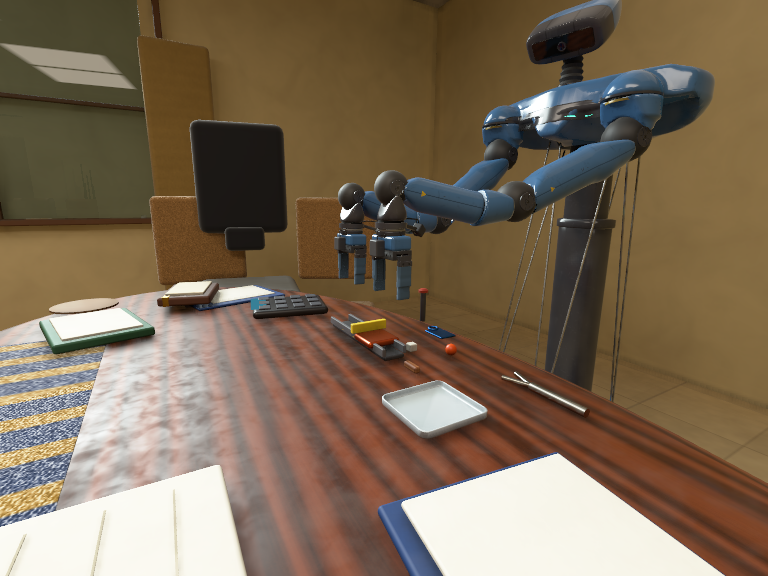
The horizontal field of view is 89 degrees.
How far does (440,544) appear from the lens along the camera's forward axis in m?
0.362

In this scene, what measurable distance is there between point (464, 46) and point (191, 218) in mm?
3314

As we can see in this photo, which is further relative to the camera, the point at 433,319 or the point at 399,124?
the point at 399,124

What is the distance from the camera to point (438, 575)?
34.7cm

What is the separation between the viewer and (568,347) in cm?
139.6

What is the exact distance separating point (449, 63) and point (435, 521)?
15.368 feet

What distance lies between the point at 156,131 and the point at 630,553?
12.105 feet

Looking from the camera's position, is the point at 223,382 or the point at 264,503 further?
the point at 223,382

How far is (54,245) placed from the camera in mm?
3027

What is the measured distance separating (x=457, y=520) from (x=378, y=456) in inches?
6.31

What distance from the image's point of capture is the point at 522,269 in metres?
3.644

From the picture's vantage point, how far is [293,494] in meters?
0.459

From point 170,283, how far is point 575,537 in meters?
2.359

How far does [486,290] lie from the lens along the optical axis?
407.4 centimetres

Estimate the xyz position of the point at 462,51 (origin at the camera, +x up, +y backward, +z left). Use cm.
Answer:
(241.7, -402.6, -80.2)

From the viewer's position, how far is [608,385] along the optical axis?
8.261ft

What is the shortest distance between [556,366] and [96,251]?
3458mm

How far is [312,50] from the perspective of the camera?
12.170ft

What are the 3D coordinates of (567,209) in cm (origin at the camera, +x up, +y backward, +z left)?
(27.0, -135.4, -63.1)

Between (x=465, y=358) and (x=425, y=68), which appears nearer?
(x=465, y=358)

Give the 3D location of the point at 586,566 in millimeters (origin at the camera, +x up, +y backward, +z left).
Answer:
(-241, -341, -175)

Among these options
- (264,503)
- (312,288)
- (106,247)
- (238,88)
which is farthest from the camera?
(312,288)

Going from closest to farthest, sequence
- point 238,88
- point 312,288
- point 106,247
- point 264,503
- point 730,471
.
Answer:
point 264,503 → point 730,471 → point 106,247 → point 238,88 → point 312,288
